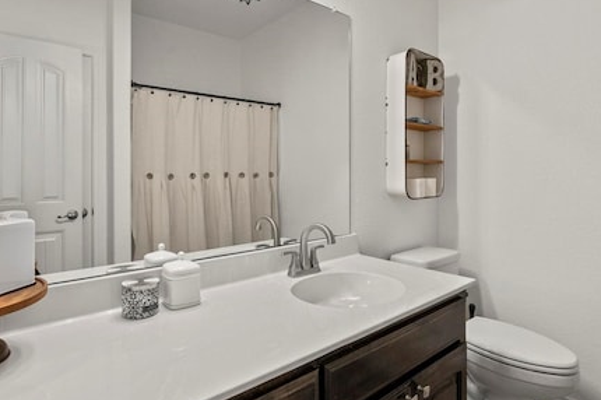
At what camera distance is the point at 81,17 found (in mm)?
1035

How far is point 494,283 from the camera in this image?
7.61 ft

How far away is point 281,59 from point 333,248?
2.88 feet

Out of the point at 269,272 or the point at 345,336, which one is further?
the point at 269,272

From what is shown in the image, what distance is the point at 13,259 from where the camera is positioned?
78 centimetres

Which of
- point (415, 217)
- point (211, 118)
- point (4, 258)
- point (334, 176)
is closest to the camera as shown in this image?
point (4, 258)

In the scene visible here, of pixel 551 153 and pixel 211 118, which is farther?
pixel 551 153

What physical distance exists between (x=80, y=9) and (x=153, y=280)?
822 millimetres

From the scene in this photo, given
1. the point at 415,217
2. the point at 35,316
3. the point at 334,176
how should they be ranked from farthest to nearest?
the point at 415,217 → the point at 334,176 → the point at 35,316

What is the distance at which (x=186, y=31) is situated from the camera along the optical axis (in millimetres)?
1295

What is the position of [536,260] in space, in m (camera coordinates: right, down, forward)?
(1.23, 0.31, 2.17)

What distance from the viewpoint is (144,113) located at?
3.94 ft

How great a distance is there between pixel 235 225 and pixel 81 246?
57 centimetres

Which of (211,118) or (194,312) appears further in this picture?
(211,118)

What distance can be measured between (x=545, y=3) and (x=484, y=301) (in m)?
1.65

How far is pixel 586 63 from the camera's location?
195 centimetres

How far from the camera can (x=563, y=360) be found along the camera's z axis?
5.49 ft

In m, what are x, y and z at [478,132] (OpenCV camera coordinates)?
(1.02, -0.40, 2.31)

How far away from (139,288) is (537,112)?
82.7 inches

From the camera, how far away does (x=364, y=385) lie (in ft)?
3.49

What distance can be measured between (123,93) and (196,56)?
32 centimetres

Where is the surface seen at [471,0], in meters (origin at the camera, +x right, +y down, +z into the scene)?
(1.00, -1.19, 2.30)

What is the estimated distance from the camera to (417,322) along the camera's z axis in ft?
4.13
